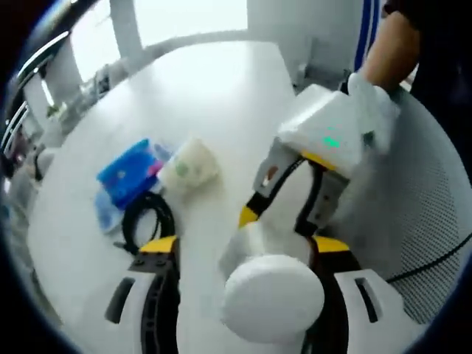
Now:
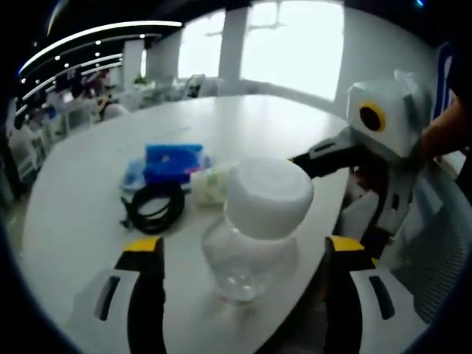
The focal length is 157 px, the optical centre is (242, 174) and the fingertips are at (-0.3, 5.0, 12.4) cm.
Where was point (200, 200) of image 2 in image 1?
[181, 194]
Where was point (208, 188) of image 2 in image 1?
[182, 178]
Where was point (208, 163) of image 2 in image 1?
[162, 151]
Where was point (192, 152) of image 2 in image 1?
[141, 150]
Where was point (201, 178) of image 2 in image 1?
[169, 172]
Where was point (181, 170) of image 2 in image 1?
[143, 175]
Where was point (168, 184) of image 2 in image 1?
[140, 195]
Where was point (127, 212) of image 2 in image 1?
[129, 251]
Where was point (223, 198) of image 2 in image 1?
[201, 178]
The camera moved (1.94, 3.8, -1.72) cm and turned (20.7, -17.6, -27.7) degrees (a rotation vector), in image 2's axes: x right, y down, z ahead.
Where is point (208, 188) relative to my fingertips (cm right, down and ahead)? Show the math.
Same point in image 1: (182, 178)
Lens distortion: small
Corrected for the turn = (182, 178) rotated by (-20.7, 17.6, 27.7) degrees = (221, 216)
Parallax in y = 216 − 188 = 28 px
Pixels from centre = 216 − 174 = 42 px
Depth = (focal length × move down − pixels from centre × move ahead) ÷ parallax = (157 × 3.8 − 42 × (-1.72)) ÷ 28 = (596.6 − (-72.24)) ÷ 28 = 668.84 ÷ 28 = 23.9 cm
Right of the camera = (x − centre x) × depth ÷ focal length = (208 − 242) × 23.9 ÷ 157 = -5.2 cm
Down from the camera = (y − centre y) × depth ÷ focal length = (188 − 174) × 23.9 ÷ 157 = 2.1 cm
Offset = (right, down, depth) − fingertips = (-5.2, 2.1, 23.9) − (-0.3, 5.0, 12.4) = (-4.9, -2.9, 11.5) cm
Would closing now pinch that exact spot? no
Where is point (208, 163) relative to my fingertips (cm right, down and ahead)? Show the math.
Same point in image 1: (162, 151)
Lens distortion: too large to triangulate
Depth by eye ≈ 34.5 cm
Right of the camera = (x − centre x) × depth ÷ focal length = (208 − 242) × 34.5 ÷ 157 = -7.5 cm
Down from the camera = (y − centre y) × depth ÷ focal length = (163 − 174) × 34.5 ÷ 157 = -2.4 cm
Offset = (right, down, depth) − fingertips = (-7.5, -2.4, 34.5) − (-0.3, 5.0, 12.4) = (-7.2, -7.4, 22.1) cm
Would closing now pinch that exact spot? no
